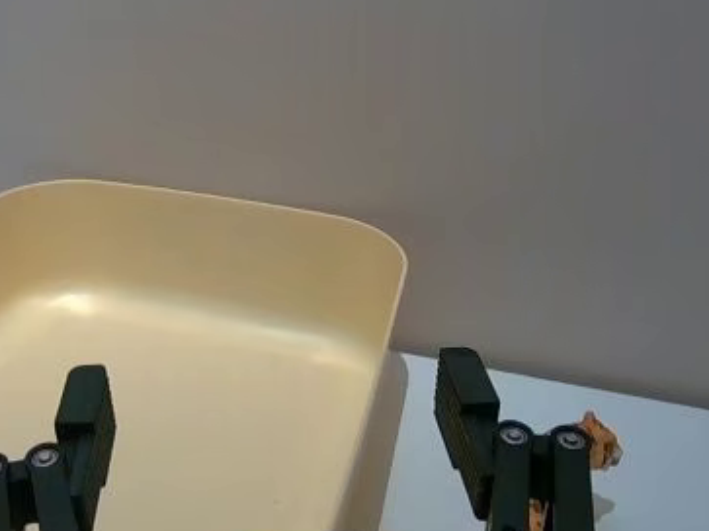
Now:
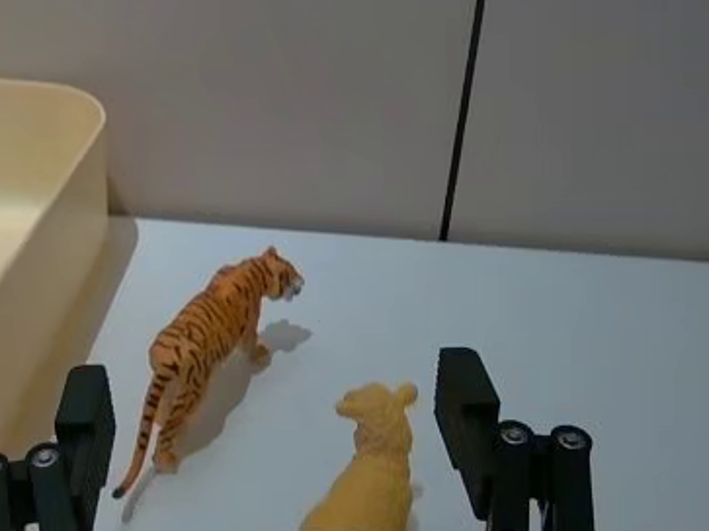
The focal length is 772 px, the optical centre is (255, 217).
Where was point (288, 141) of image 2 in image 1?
[576, 293]
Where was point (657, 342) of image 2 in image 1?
out of view
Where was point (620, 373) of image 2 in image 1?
out of view
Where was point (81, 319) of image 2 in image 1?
[368, 458]
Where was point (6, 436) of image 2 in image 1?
out of view
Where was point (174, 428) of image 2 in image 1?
out of view
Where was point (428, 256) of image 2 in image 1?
out of view
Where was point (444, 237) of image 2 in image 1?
out of view
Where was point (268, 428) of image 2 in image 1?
out of view
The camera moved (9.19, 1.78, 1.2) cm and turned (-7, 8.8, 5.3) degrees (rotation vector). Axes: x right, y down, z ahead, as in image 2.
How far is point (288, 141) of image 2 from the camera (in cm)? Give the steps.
In image 1: (576, 293)
Lens distortion: small
Without the rotation = (576, 293) rotated by (7, -8.8, -5.3) degrees = (445, 174)
Parallax in x = 445 - 288 = 157 px
Pixels from centre = 445 - 255 = 190 px
Depth = (focal length × move right - pixels from centre × move ahead) / parallax = (772 × 9.19 - 190 × 1.2) / 157 = (7094.68 - 228) / 157 = 6866.68 / 157 = 43.7 cm
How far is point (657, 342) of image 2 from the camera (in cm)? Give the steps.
In image 1: out of view, so can't triangulate
Depth by eye ≈ 38.2 cm
